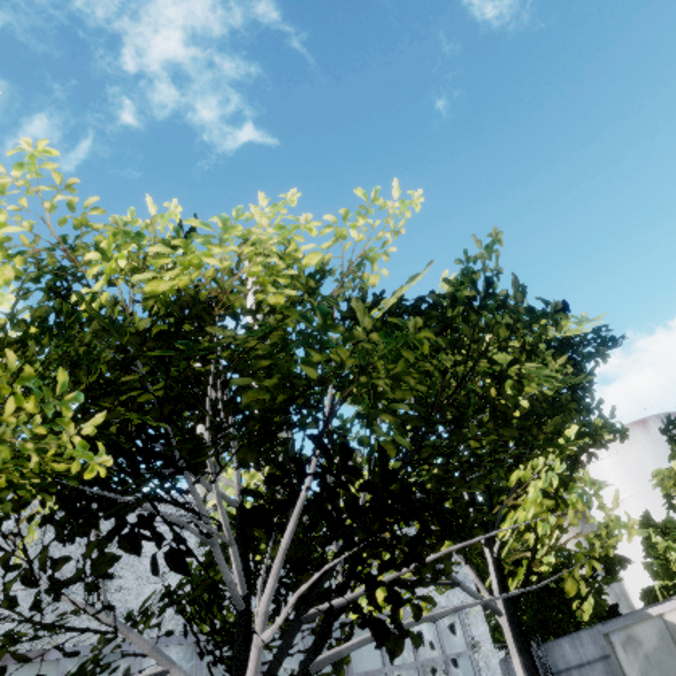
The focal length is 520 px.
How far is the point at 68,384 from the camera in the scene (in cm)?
446

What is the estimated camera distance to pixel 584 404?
1083 centimetres

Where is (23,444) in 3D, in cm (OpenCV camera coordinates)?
(-228, 74, 425)

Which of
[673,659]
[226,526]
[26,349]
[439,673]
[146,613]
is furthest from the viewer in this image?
[439,673]

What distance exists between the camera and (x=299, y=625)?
571 centimetres

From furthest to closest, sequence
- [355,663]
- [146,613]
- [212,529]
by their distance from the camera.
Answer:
[355,663] → [146,613] → [212,529]

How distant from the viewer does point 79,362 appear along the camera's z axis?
14.8ft

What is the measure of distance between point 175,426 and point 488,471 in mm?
3487

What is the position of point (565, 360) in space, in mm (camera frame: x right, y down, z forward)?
(4920, 456, 10683)

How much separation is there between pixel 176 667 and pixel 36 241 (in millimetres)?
4898

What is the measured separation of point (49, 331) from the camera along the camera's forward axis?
4740mm

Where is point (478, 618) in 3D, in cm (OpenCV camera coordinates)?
(485, 926, 1806)

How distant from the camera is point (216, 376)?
5.40m

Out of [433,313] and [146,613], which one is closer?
[433,313]

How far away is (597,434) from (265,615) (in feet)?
24.1

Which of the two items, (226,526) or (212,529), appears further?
(226,526)

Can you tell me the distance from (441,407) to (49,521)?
5.49m

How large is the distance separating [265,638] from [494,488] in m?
8.29

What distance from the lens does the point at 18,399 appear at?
410 cm

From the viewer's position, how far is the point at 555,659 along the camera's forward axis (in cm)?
1953

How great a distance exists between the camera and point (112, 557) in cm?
622

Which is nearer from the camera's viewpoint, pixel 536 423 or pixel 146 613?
pixel 146 613

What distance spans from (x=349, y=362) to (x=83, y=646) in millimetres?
9020
